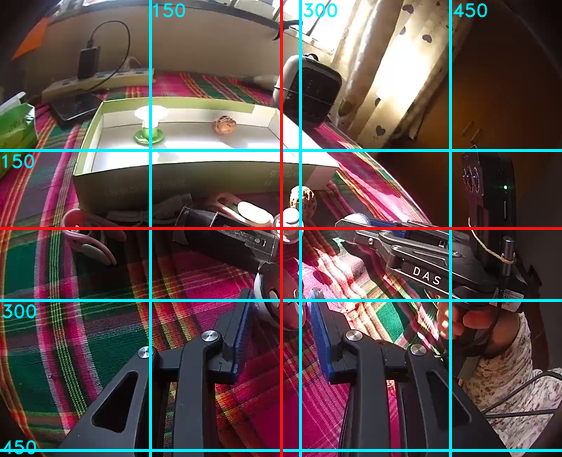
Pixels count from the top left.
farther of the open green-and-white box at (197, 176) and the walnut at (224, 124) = walnut
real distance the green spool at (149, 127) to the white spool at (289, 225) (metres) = 0.172
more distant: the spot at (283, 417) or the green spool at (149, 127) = green spool at (149, 127)
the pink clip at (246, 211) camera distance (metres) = 0.145
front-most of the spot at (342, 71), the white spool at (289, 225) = white spool at (289, 225)
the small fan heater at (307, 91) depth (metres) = 0.317
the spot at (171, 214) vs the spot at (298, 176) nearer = spot at (171, 214)
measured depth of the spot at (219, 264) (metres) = 0.136
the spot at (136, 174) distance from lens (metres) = 0.110
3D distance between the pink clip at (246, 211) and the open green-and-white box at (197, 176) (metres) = 0.044
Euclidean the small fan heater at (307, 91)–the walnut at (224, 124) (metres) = 0.197
